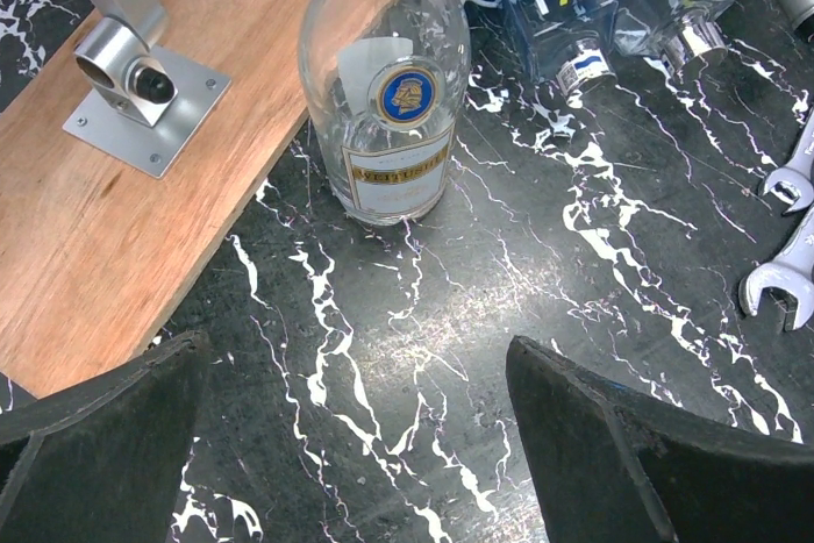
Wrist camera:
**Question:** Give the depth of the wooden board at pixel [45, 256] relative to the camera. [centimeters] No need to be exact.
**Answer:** 36

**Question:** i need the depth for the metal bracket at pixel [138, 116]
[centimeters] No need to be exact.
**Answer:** 37

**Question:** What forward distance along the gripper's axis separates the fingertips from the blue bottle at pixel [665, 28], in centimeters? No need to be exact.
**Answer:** 27

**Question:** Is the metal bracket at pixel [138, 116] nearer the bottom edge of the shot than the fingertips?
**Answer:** no

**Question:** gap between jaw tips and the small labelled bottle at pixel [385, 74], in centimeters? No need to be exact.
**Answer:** 13

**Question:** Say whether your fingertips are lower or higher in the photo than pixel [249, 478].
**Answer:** higher

